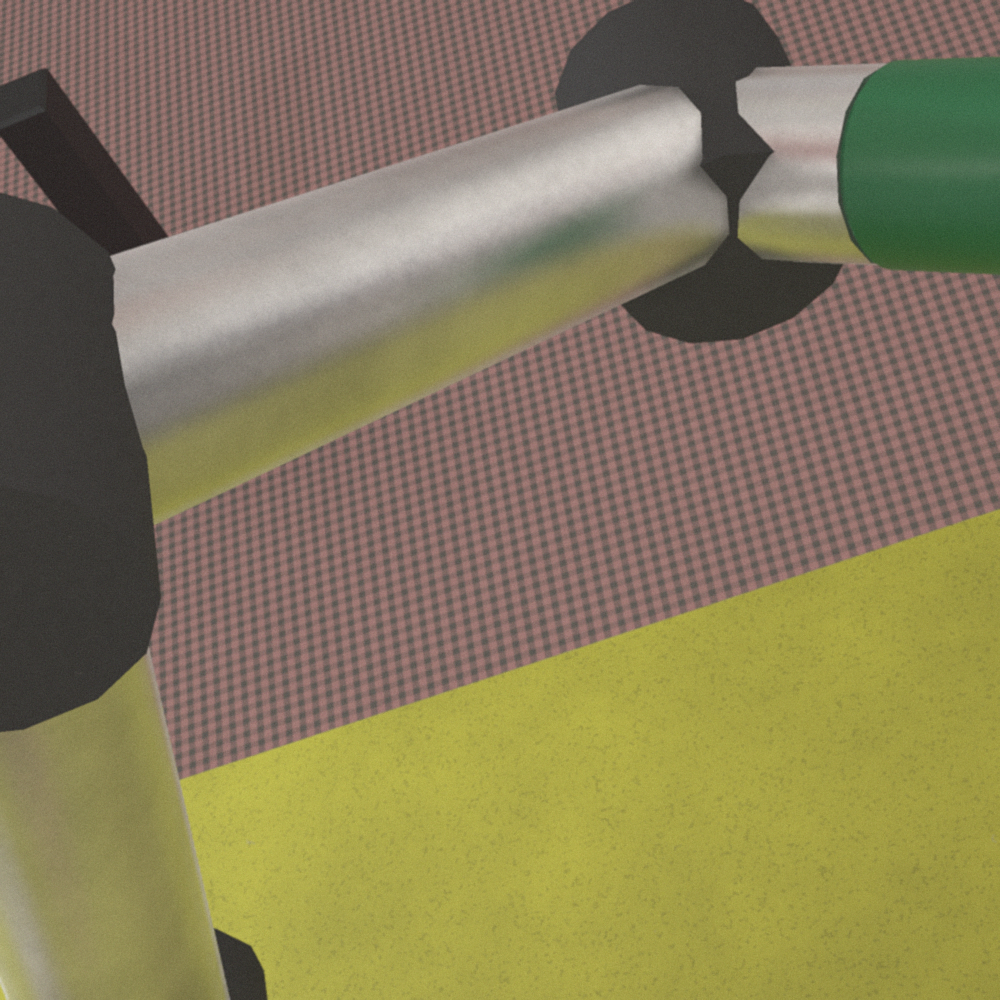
Query: What distance is there between the surface at column 601, row 266 and the surface at column 249, row 986?
1: 483 mm 2: 260 mm 3: 895 mm 4: 1659 mm
Result: 2
Query: I'm checking: the surface at column 698, row 234 further than 800 mm from the camera?
1: No 2: Yes
Result: 1
Query: How far away does the surface at column 722, row 96 sit from the point where this was shot?
1: 623 mm 2: 925 mm
Result: 1
Query: depth of the surface at column 258, row 992
1: 183 mm 2: 348 mm 3: 663 mm 4: 1263 mm
Result: 3
